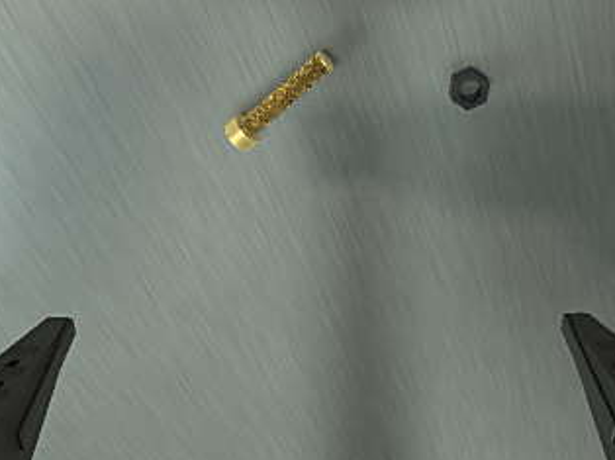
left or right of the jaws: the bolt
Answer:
Left
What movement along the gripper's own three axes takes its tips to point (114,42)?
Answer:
7.2 centimeters to the left / 1.7 centimeters up / 12.2 centimeters forward
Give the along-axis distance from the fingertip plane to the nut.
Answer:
Around 11.7 centimeters
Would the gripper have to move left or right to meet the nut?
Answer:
Right
